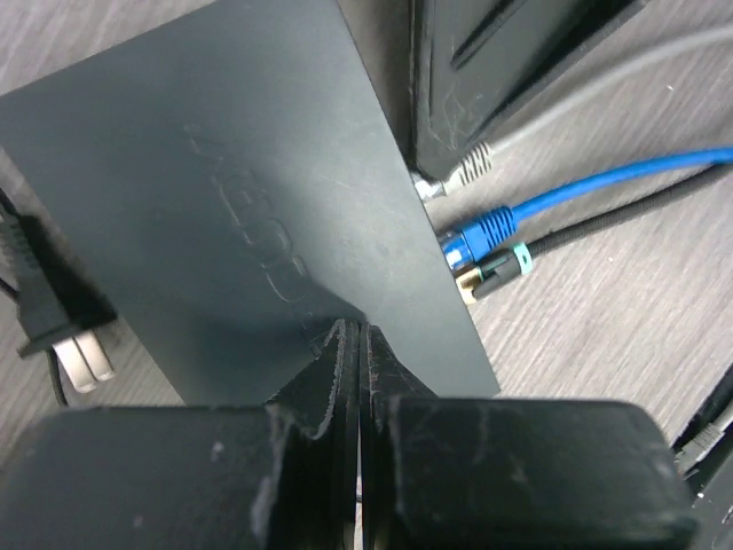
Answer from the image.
Distance from camera: which is greater, the two-pronged power plug near <52, 327> or the blue plug near <479, 229>? Use a full sentence. Answer: Of the two, the two-pronged power plug near <52, 327> and the blue plug near <479, 229>, the farther is the blue plug.
Tell me how far it is between the blue plug near <479, 229> and the two-pronged power plug near <52, 327>. Use a full sentence. Answer: The distance of the blue plug near <479, 229> from the two-pronged power plug near <52, 327> is about 0.149 metres.
Give me the range from the camera to the point at <629, 29>. Use a full sentence. Answer: From the lens, the point at <629, 29> is about 0.179 metres away.
Range to the point at <377, 122>? Use a full sentence. Answer: Along the camera's viewing axis, the point at <377, 122> is 0.137 metres out.
Given the point at <138, 384> and the point at <199, 321>, return the one closer to the camera. Use a full sentence. Answer: In this photo, of the point at <138, 384> and the point at <199, 321>, the one closer to the camera is the point at <199, 321>.
how far away is the point at <551, 88> from the camera in this shot
Use a full sentence. Answer: The point at <551, 88> has a depth from the camera of 0.177 metres.
The point at <138, 384> to the point at <551, 88>, how far? Use a full sentence. Answer: The distance from the point at <138, 384> to the point at <551, 88> is 0.195 metres.
